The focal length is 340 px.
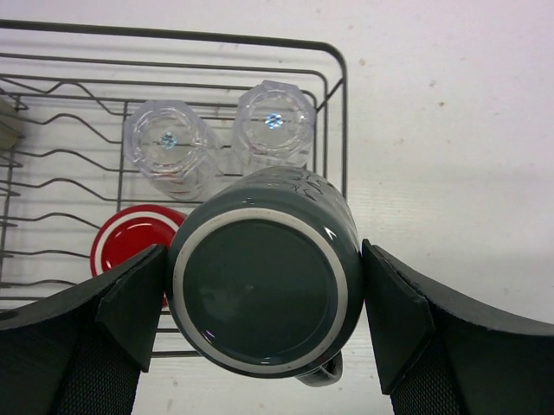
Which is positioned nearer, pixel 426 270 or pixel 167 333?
pixel 167 333

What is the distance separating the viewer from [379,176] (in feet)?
1.271

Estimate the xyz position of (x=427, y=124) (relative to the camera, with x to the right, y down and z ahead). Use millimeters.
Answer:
(172, -101, 399)

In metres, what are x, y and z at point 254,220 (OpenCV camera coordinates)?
(-0.010, 0.004, 0.123)

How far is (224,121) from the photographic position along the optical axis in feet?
1.249

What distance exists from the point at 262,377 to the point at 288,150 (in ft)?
0.583

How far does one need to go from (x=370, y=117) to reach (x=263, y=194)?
0.309m

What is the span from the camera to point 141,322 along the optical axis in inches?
4.39

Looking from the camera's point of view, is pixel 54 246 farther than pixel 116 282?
Yes

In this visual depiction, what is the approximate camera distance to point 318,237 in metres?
0.120

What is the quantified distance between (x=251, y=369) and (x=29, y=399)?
0.081 m

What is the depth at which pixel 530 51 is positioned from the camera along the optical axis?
420 millimetres

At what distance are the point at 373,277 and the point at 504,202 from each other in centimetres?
35.6

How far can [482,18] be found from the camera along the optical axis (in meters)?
0.421

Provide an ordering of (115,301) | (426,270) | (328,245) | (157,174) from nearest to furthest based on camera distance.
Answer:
(115,301)
(328,245)
(157,174)
(426,270)

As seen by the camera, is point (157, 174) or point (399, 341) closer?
point (399, 341)

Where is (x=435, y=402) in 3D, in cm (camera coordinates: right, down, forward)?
(3.6, 4.6, 7.9)

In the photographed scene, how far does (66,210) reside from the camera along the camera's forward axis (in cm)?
35.8

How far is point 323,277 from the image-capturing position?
123 mm

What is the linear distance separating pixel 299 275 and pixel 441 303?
0.055 meters

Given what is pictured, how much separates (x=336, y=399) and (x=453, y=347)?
34.0 cm

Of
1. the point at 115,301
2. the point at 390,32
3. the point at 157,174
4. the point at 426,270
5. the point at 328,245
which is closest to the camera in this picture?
the point at 115,301

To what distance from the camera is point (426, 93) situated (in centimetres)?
40.3
